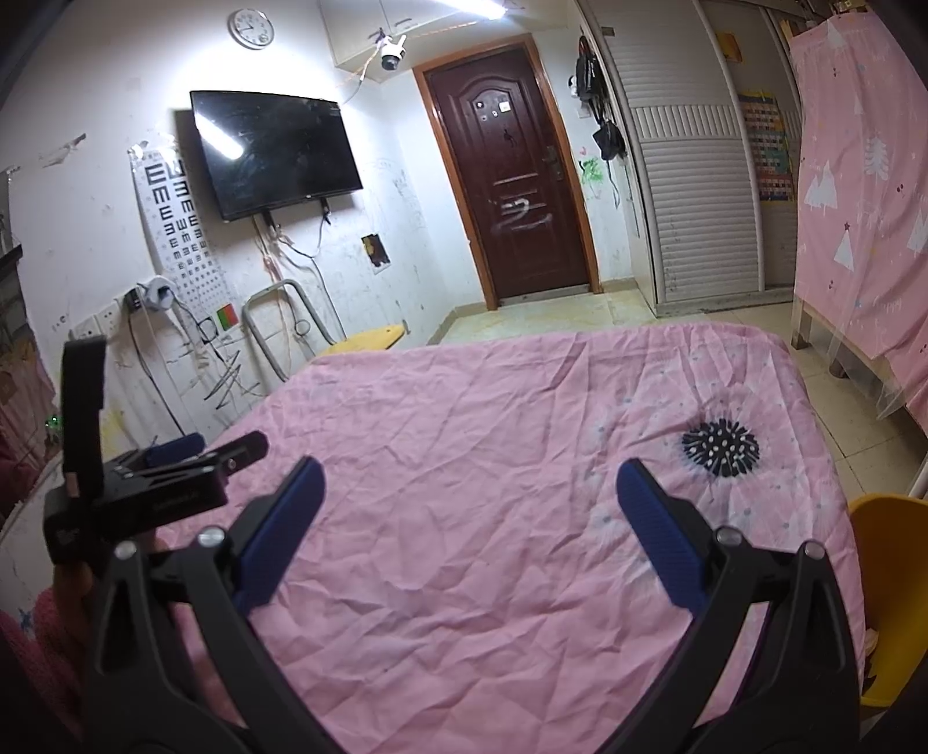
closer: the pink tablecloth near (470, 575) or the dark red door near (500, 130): The pink tablecloth
